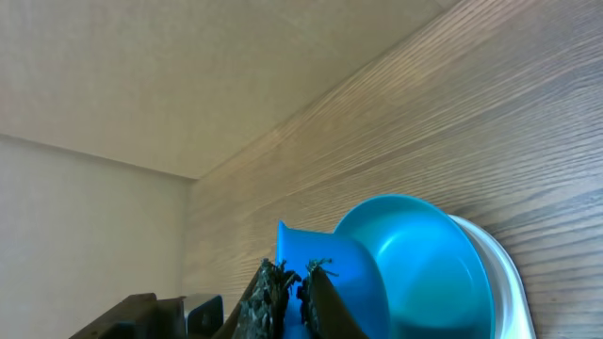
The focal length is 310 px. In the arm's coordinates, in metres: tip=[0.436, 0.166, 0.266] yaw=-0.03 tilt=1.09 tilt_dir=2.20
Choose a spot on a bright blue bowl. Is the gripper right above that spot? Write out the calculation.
Bright blue bowl: at (419, 248)
Where the gripper would land: (541, 279)
Error right in the picture ~ -0.085 m
Error up in the picture ~ 0.030 m
Picture right, in the arm's axes = (cos(yaw), sin(yaw)) = (cos(-0.03), sin(-0.03)) = (1.000, -0.030)
Picture up, in the arm's axes = (-sin(yaw), cos(yaw)) = (0.030, 1.000)
Move = error right * picture right + error up * picture up = -0.085 * (1.000, -0.030) + 0.030 * (0.030, 1.000) = (-0.084, 0.033) m
Goal = tip + move = (0.436, 0.166) + (-0.084, 0.033) = (0.352, 0.199) m
Length of the move = sqrt((-0.084)**2 + 0.033**2) = 0.090 m
Lined up (within 0.02 m)? 0.090 >= 0.02, so no
